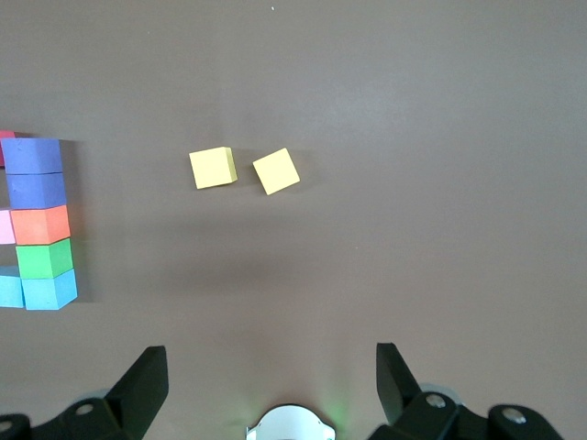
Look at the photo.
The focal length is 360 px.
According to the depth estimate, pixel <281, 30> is 61 cm from the camera.
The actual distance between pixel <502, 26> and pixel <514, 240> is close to 39 cm.
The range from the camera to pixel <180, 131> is 64 cm.
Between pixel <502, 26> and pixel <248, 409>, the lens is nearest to pixel <502, 26>.
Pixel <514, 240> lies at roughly 68 cm from the camera.
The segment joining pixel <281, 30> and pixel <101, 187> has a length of 44 cm.
